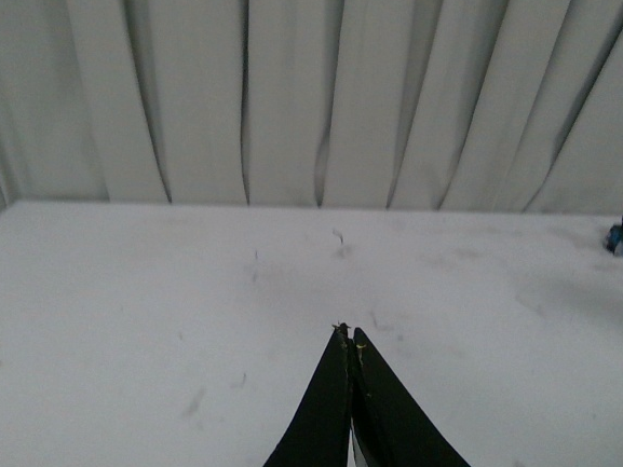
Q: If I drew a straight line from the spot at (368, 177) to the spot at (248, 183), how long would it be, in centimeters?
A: 18.4
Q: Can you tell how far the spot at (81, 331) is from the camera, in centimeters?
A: 44.1
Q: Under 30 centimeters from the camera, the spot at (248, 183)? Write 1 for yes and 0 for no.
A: 0
